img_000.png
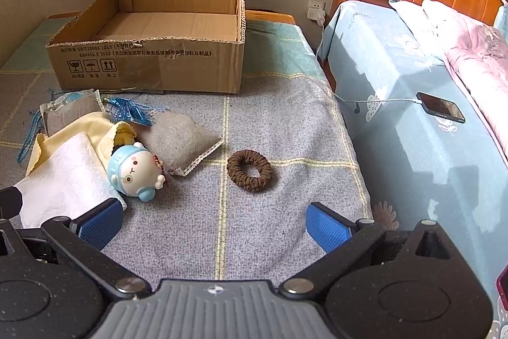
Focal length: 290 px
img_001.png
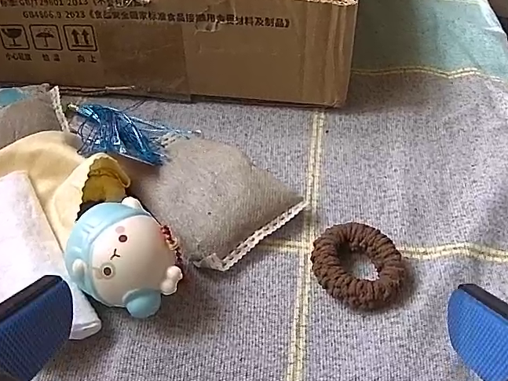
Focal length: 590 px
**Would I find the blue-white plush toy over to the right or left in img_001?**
left

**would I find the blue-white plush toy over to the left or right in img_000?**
left

